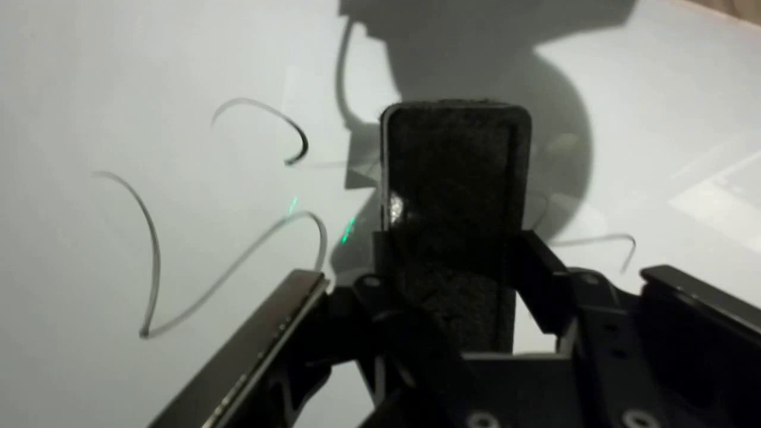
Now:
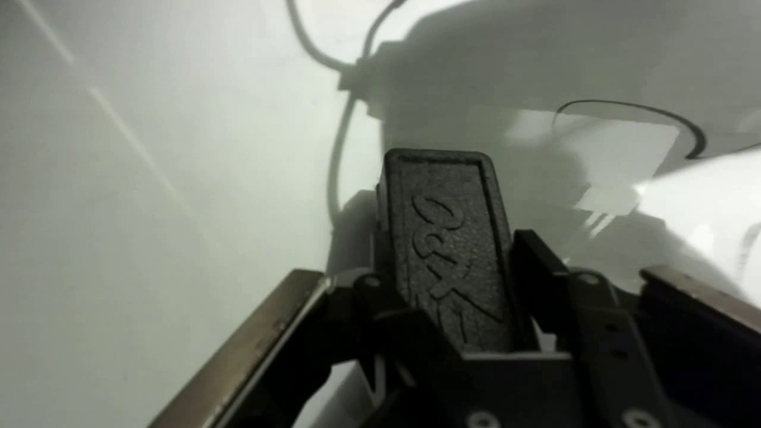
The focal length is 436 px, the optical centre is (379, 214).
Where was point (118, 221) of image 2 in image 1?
out of view
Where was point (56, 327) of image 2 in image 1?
out of view
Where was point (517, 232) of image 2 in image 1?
on the gripper
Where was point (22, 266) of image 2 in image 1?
out of view
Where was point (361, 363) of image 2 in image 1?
on the gripper
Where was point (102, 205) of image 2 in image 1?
out of view
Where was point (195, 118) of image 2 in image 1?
out of view
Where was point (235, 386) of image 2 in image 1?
on the gripper
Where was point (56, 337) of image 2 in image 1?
out of view
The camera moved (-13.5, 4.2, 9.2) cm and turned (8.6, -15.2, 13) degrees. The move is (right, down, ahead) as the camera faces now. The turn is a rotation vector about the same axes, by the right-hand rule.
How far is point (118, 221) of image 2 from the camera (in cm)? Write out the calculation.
In image 1: out of view, so can't triangulate
Depth ~ 26.3 cm
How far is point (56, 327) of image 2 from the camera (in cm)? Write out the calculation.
In image 1: out of view, so can't triangulate
Depth ~ 24.5 cm
